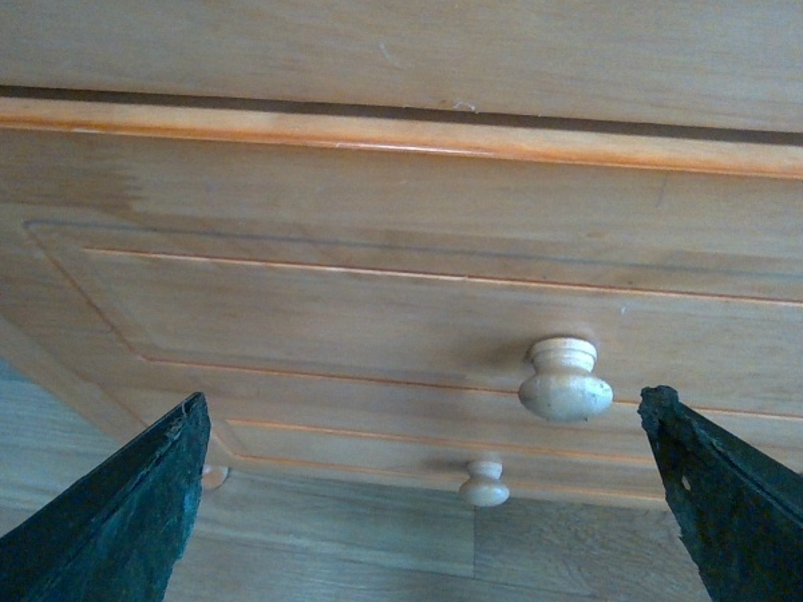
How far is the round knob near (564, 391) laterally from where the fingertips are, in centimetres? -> Right 3.9 cm
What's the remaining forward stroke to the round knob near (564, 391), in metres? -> 0.027 m
